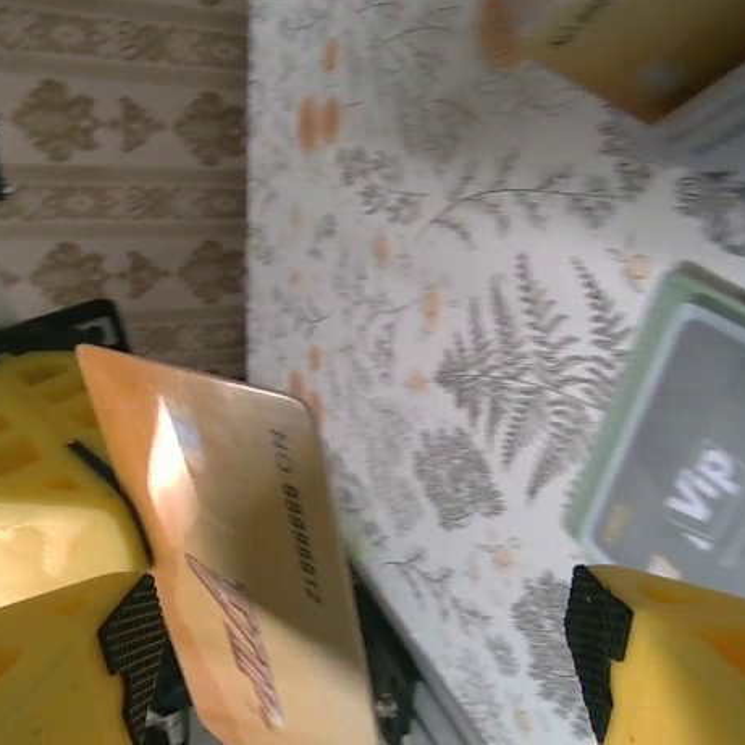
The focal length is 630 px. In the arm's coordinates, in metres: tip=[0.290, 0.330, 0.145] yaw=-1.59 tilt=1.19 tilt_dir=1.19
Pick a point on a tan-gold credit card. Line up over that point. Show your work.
Tan-gold credit card: pixel (217, 458)
Going straight down, the gripper lands at: (365, 597)
Error right in the image ≈ -0.001 m
Error up in the image ≈ 0.024 m
Image right, in the arm's axes = (cos(yaw), sin(yaw)) = (cos(-1.59), sin(-1.59)) = (-0.019, -1.000)
Image up, in the arm's axes = (-sin(yaw), cos(yaw)) = (1.000, -0.019)
Move = error right * image right + error up * image up = -0.001 * (-0.019, -1.000) + 0.024 * (1.000, -0.019) = (0.024, 0.001) m
Target = tip + move = (0.290, 0.330) + (0.024, 0.001) = (0.314, 0.331) m
Length of the move = sqrt(0.024^2 + 0.001^2) = 0.024 m
Lined up already (within 0.02 m)? 0.024 >= 0.02, so no
